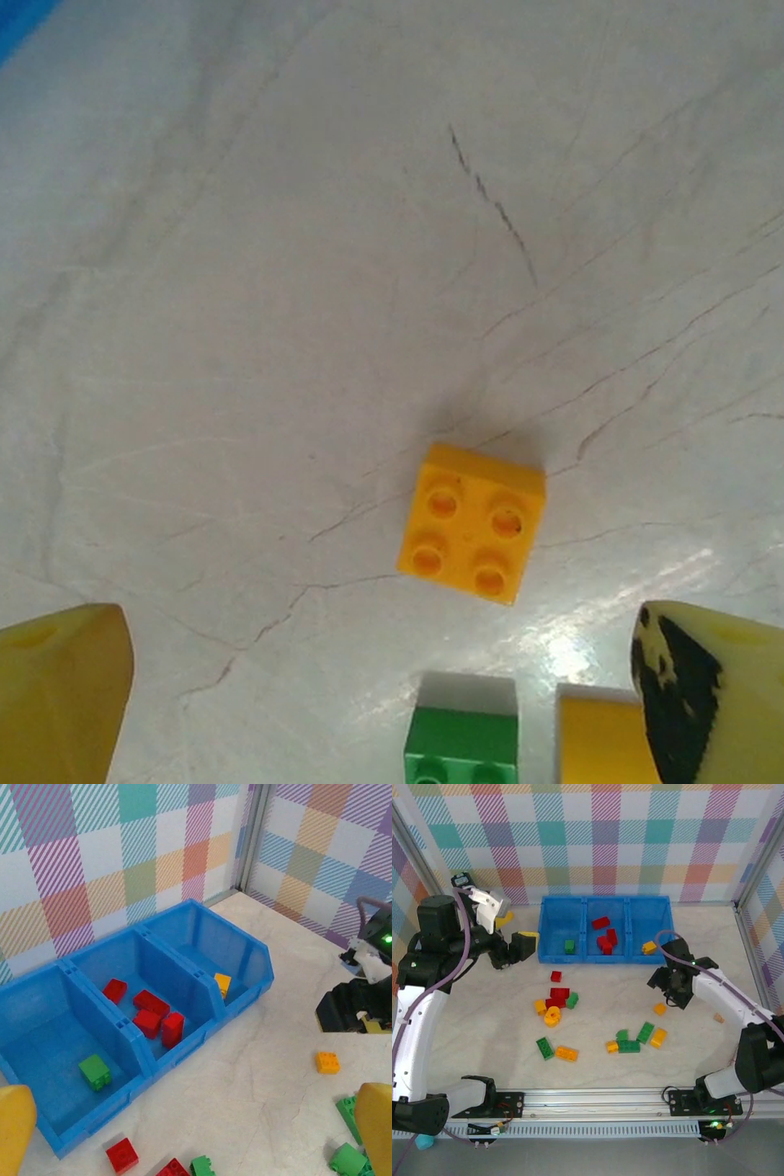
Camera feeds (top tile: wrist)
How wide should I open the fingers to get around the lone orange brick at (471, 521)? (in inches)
About 1.2in.

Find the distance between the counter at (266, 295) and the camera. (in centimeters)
About 18.1cm.

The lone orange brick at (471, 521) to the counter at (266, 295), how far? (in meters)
About 0.084m.

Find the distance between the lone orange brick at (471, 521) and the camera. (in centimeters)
About 16.0cm.

